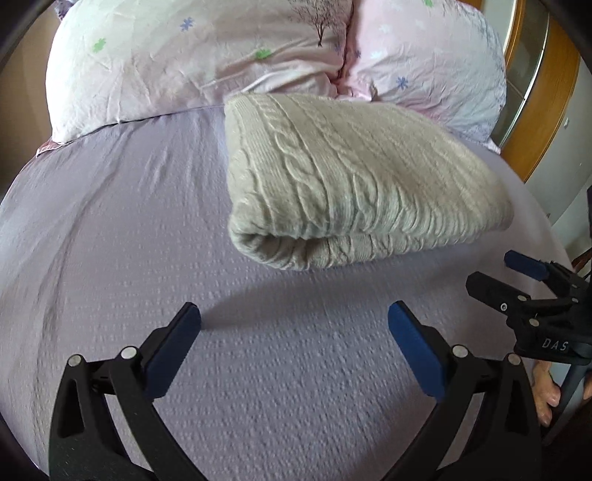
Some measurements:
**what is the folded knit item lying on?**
the greyish purple bedsheet

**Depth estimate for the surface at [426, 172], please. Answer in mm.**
approx. 134 mm

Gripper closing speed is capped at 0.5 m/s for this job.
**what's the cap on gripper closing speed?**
The gripper closing speed is capped at 0.5 m/s.

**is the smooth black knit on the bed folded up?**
It's folded, but it's a beige cable knit, not smooth black.

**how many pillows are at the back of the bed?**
two pillows

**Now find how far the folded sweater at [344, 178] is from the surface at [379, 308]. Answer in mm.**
approx. 80 mm

